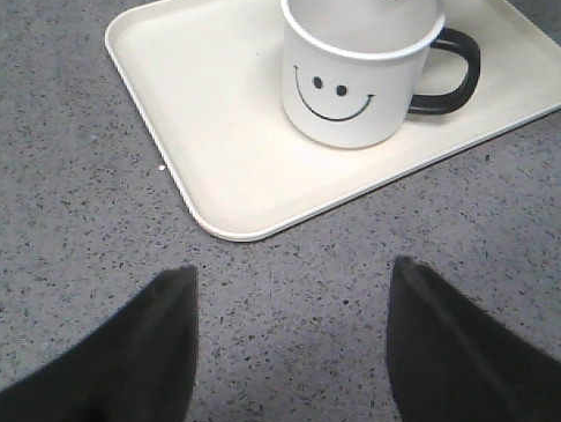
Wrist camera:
**Question:** For this image, determine the depth of the point at (448, 402). Answer in cm.
**Answer:** The point at (448, 402) sits 8.9 centimeters from the camera.

**Question:** How far apart, point to point, are the point at (45, 412) and the point at (51, 413)? Answer in cm.
**Answer:** The Euclidean distance from the point at (45, 412) to the point at (51, 413) measures 0.1 centimeters.

**Question:** Which lies at the greater depth: the point at (51, 413) or the point at (1, 116)?
**Answer:** Of the pair the point at (51, 413) and the point at (1, 116), the one farther out is the point at (1, 116).

**Question:** I need to know which is nearer the camera, the point at (313, 395) or the point at (45, 412).
**Answer:** Of the two, the point at (313, 395) and the point at (45, 412), the one nearest the camera is the point at (45, 412).

**Question:** camera to the point at (30, 348) distance pls
Answer in cm.
**Answer:** The photo places the point at (30, 348) at a depth of 29.8 centimeters.

**Question:** What's the depth to the point at (411, 343)? Answer in cm.
**Answer:** In camera coordinates, the point at (411, 343) has a depth of 10.5 centimeters.

**Question:** What is the true 3D distance from the point at (411, 343) to the point at (313, 395)? Answer in cm.
**Answer:** The Euclidean distance from the point at (411, 343) to the point at (313, 395) measures 19.7 centimeters.

**Question:** Let me check the distance from the point at (30, 348) to the point at (448, 402). Answer in cm.
**Answer:** The distance separating the point at (30, 348) and the point at (448, 402) is roughly 26.1 centimeters.

